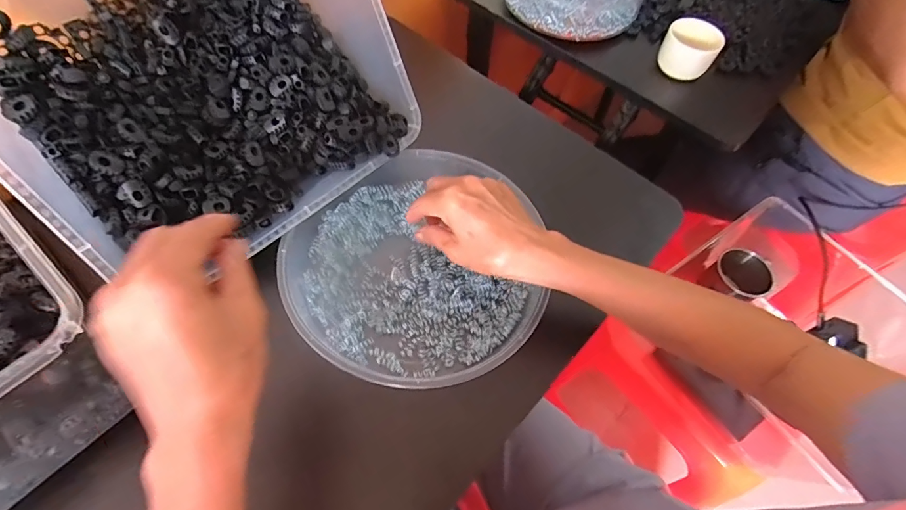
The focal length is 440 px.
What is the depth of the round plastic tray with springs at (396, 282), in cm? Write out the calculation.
Endpoints: (280, 291), (549, 291)
Real size ≈ 24.6 cm
Size in the image = 549 - 280 = 269 px
Distance = focal length · real size / size in the image = 440 · 24.6 / 269 = 40.2 cm
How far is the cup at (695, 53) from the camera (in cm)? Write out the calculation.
Endpoints: (704, 20), (675, 79)
Real size ≈ 8.6 cm
Size in the image = √((704 - 675)² + (79 - 20)²) = 66 px
Distance = focal length · real size / size in the image = 440 · 8.6 / 66 = 57.3 cm
